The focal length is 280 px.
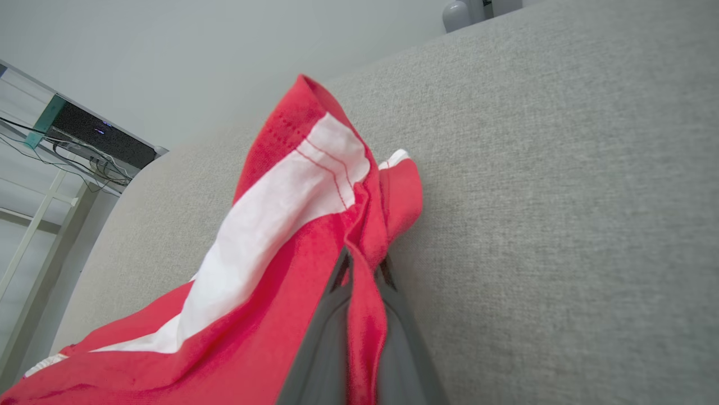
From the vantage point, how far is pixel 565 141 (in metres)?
0.122

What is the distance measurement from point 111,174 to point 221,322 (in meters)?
1.663

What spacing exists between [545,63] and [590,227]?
97 millimetres

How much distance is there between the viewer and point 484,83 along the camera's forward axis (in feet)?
0.529

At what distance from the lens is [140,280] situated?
29.2 cm

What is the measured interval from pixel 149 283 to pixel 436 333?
0.969ft

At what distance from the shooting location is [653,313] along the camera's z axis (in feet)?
0.281

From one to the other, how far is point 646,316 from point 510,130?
0.096 meters

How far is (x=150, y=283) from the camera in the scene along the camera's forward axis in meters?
0.275

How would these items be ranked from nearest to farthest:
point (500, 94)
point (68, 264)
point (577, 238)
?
point (577, 238), point (500, 94), point (68, 264)

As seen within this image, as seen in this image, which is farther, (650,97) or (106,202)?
(106,202)

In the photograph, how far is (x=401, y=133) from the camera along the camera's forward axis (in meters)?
0.178

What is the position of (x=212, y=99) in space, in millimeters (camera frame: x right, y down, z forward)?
(-359, -305, 668)

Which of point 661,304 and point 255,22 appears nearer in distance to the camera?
point 661,304

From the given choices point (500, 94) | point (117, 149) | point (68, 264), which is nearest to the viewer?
point (500, 94)

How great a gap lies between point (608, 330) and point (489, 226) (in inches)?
2.16

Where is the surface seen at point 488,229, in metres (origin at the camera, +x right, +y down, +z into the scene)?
(0.058, 0.002, 0.124)

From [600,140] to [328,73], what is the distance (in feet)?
1.787

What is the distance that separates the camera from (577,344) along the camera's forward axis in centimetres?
9.3

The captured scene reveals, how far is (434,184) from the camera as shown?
14.8 cm

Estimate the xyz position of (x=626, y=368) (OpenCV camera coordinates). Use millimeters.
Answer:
(86, 46, 84)

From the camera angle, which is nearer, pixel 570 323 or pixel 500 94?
pixel 570 323

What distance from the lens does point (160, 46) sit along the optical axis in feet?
1.807
